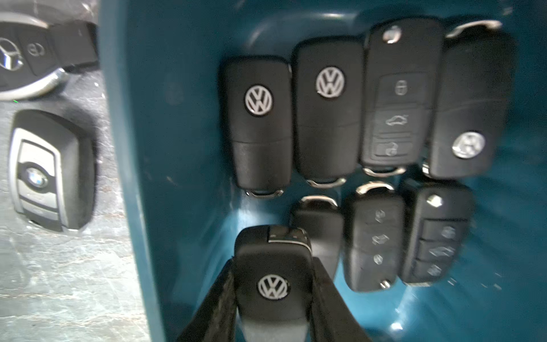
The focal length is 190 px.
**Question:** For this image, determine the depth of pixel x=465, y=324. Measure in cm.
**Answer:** Roughly 11.2 centimeters.

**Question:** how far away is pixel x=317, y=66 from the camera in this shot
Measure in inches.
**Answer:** Its depth is about 3.3 inches.

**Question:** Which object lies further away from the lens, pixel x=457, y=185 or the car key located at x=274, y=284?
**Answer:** pixel x=457, y=185

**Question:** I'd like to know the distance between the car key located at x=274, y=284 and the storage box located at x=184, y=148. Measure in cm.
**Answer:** I'd say 6.0 centimeters.

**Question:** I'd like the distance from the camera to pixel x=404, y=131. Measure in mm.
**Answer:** Its depth is about 91 millimeters.

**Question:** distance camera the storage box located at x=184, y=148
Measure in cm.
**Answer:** Close to 6.7 centimeters.

